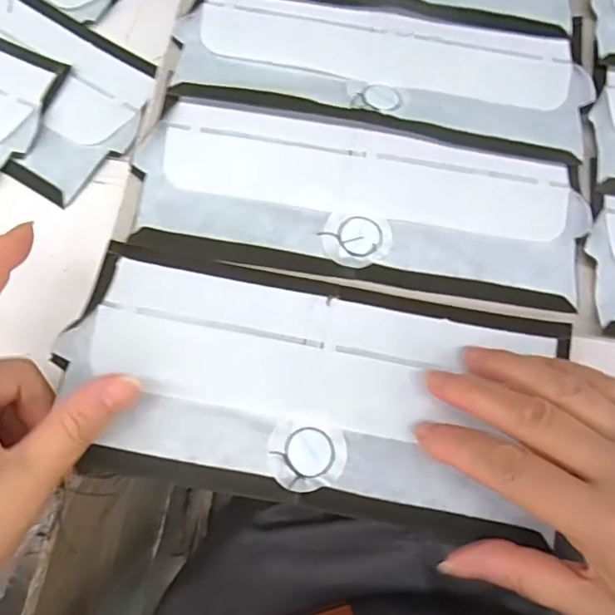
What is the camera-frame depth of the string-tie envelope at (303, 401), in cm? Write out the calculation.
Edges: (57, 342), (549, 549)
Real size parallel to the image plane ≈ 25.4 cm
Size in the image = √((549 - 57)² + (549 - 342)²) = 534 px
Focal length ≈ 540 px
Depth = focal length · real size / size in the image = 540 · 25.4 / 534 = 25.7 cm
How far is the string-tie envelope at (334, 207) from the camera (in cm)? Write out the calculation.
Edges: (135, 155), (589, 230)
Real size parallel to the image plane ≈ 24.6 cm
Size in the image = √((589 - 135)² + (230 - 155)²) = 460 px
Depth = focal length · real size / size in the image = 540 · 24.6 / 460 = 28.9 cm
